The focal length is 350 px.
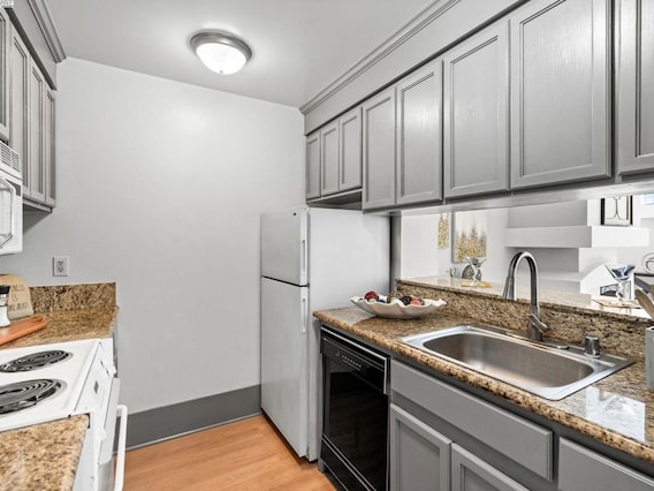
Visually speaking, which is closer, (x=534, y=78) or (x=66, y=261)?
(x=534, y=78)

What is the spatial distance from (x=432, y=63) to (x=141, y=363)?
8.32 feet

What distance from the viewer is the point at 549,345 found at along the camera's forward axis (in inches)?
56.1

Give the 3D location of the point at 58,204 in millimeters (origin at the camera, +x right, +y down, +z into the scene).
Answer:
(-1636, -249, 2194)

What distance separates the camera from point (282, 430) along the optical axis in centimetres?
233

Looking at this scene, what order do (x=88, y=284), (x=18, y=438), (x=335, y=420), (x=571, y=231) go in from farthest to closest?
1. (x=571, y=231)
2. (x=88, y=284)
3. (x=335, y=420)
4. (x=18, y=438)

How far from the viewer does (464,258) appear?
269 centimetres

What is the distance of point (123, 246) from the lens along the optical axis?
2.35 metres

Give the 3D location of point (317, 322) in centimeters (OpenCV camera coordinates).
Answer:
(-6, 47, 214)

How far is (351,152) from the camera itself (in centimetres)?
236

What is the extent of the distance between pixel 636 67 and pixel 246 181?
2.31 meters

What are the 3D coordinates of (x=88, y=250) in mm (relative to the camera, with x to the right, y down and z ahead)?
(-1503, 33, 2262)

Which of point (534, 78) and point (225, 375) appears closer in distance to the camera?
point (534, 78)

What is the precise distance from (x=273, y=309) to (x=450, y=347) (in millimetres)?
1272

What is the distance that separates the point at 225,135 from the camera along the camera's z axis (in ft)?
8.70

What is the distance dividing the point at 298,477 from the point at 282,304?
3.28 feet

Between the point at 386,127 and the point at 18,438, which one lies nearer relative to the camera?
the point at 18,438

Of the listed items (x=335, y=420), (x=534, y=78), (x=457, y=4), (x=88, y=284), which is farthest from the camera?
(x=88, y=284)

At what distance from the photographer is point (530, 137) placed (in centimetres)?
131

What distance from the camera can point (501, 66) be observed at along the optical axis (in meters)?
1.39

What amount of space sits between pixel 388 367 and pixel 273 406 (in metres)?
1.33

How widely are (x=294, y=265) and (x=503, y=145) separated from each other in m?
1.31

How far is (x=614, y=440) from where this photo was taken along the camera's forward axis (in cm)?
76
